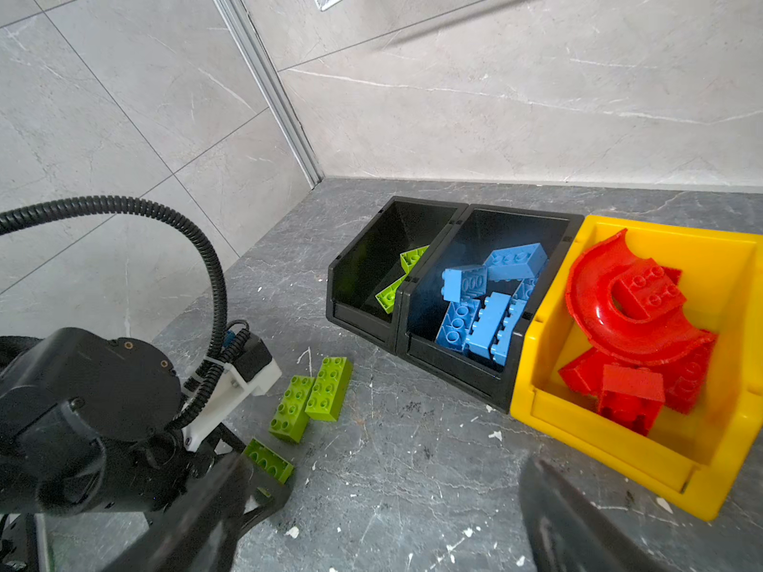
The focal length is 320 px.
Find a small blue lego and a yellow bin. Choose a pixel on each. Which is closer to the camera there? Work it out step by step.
Small blue lego: at (466, 279), depth ≈ 33.3 cm
Yellow bin: at (685, 461), depth ≈ 19.1 cm
Compare the depths: 19.1 < 33.3
Answer: yellow bin
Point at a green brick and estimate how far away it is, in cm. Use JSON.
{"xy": [291, 420], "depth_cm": 34.1}
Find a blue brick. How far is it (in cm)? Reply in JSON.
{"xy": [517, 263], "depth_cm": 34.4}
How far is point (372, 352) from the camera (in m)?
0.39
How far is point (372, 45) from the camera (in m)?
0.53
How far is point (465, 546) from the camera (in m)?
0.24
